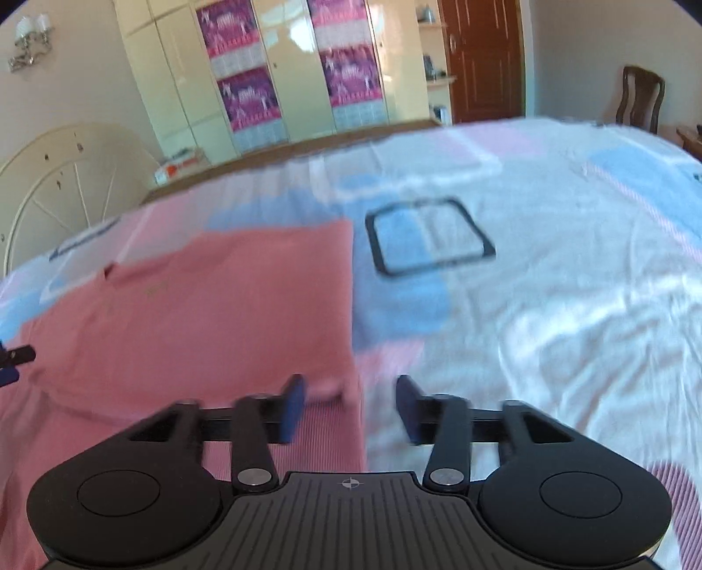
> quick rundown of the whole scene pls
Bedroom view over a bed with a pale blue and white printed sheet, and a pink cloth lying on the left side. Cream cupboards with pink and purple posters are along the back, with wooden furniture further off. The black gripper jaws are at the bottom of the frame.
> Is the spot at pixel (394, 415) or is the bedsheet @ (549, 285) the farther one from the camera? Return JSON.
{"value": "bedsheet @ (549, 285)"}
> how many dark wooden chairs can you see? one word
One
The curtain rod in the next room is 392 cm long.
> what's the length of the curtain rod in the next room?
The curtain rod is 392 cm long.
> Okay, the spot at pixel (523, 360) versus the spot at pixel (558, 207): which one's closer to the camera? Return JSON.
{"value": "spot at pixel (523, 360)"}
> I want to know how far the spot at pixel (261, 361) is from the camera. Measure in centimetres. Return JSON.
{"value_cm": 22.0}
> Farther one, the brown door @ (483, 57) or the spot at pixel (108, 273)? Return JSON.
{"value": "brown door @ (483, 57)"}
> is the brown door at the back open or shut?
The brown door looks shut.
